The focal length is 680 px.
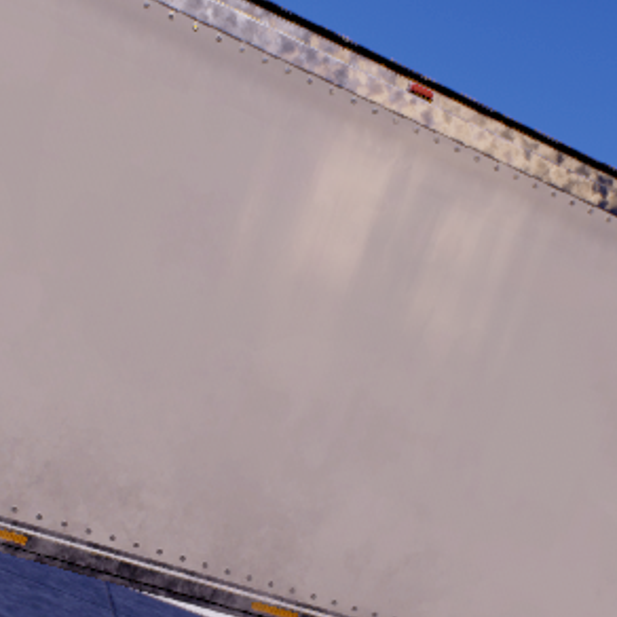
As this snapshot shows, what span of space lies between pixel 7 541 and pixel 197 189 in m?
1.89

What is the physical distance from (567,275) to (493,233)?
495mm

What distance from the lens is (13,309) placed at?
9.70ft

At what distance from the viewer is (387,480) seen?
139 inches

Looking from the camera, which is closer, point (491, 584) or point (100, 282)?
point (100, 282)

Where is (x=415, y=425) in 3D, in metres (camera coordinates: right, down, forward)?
(0.53, 0.63, 3.62)

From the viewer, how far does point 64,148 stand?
10.3 ft

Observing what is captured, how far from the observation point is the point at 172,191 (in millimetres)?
3294

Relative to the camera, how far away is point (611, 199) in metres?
4.16

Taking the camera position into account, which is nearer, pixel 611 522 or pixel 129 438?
pixel 129 438

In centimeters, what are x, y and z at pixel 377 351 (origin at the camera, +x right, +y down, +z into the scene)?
(33, 24, 359)

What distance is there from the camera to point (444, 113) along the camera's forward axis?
3845 millimetres

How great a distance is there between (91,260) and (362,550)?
1.99 metres

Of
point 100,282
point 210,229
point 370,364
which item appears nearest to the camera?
point 100,282

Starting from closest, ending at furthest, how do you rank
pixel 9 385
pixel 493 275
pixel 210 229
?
pixel 9 385, pixel 210 229, pixel 493 275

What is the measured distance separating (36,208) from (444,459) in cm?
240

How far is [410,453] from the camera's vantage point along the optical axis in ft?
11.8

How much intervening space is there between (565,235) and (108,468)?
2.72 meters

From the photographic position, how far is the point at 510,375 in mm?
3853

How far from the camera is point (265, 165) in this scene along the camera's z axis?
3.48m

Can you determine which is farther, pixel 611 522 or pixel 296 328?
pixel 611 522

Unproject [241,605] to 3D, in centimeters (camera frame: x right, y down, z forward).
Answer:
(-32, 147, 315)

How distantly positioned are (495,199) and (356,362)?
1141 mm
